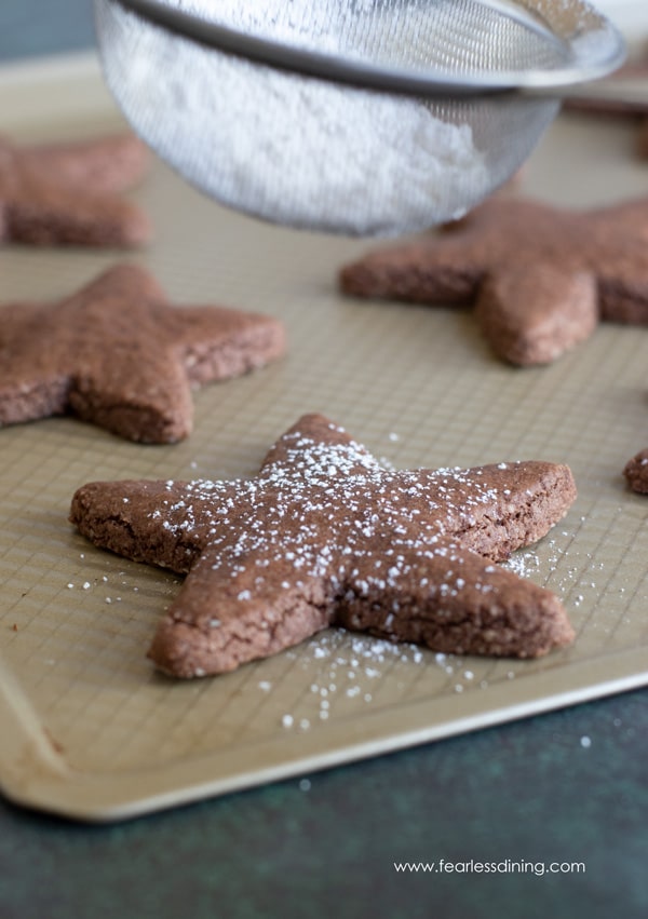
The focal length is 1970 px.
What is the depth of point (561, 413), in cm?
37.7
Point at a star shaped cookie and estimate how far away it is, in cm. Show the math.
Pixel: (338, 553)
Edge pixels: (70, 518), (541, 536)
Size in pixels = √((541 - 70)² + (536 - 518)²) = 471 px
Actual size ≈ 7.6 cm
Depth = focal length · actual size / size in pixels = 1970 · 7.6 / 471 = 31.8 cm
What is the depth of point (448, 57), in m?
0.373
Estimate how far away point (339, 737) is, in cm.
29.2
